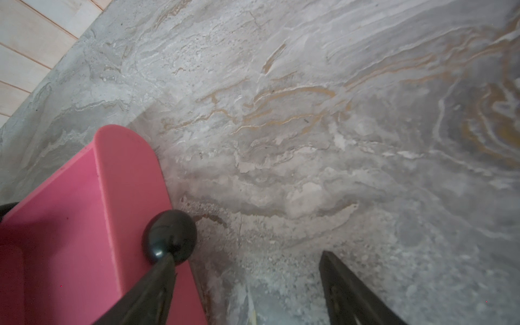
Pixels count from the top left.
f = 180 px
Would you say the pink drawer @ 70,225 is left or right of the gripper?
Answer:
From what I can see, left.
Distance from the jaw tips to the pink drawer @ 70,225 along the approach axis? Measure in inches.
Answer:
Roughly 2.6 inches ahead of the tips.
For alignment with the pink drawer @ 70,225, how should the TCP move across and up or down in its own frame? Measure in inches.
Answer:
Move the gripper 6.9 inches to the left and 1.7 inches down.
